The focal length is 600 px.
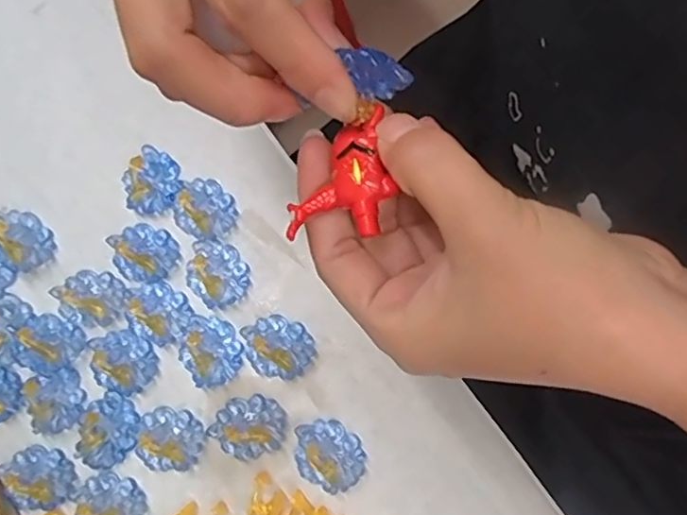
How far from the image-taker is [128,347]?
32.2 centimetres

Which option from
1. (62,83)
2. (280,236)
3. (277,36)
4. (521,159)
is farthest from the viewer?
(62,83)

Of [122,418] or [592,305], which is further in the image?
[122,418]

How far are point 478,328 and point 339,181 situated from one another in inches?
2.47

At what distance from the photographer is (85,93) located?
373mm

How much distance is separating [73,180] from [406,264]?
0.238 metres

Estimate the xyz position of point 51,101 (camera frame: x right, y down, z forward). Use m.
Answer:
(-0.167, -0.088, 0.372)

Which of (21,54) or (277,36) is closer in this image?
(277,36)

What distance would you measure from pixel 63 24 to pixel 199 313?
0.648ft

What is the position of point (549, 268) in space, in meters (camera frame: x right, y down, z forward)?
(0.052, 0.003, 0.148)

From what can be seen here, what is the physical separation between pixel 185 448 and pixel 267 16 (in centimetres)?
21.5

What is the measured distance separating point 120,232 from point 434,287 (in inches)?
8.89

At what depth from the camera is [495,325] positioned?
0.157 metres

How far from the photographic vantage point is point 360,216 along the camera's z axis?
0.188 metres

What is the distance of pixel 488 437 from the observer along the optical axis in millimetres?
287

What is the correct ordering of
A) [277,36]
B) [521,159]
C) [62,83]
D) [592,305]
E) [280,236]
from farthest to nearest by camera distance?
[62,83]
[280,236]
[521,159]
[277,36]
[592,305]

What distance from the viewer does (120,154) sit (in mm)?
358

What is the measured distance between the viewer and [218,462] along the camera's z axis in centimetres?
29.7

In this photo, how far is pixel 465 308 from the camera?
6.33 inches

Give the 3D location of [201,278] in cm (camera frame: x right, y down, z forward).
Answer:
(-7.4, 1.2, 32.5)

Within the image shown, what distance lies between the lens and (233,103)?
0.579 ft

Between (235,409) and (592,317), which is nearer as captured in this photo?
(592,317)

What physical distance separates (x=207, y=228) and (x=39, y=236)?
0.318ft
